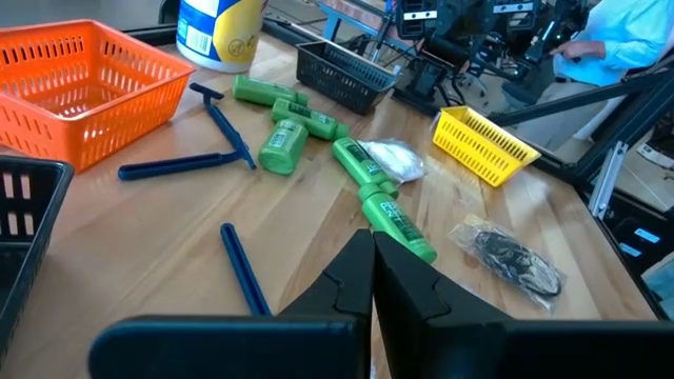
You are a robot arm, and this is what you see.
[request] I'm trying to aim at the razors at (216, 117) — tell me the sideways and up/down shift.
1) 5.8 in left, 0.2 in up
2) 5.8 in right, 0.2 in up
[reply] 1)
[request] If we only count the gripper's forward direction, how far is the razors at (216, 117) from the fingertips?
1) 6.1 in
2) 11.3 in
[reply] 2)
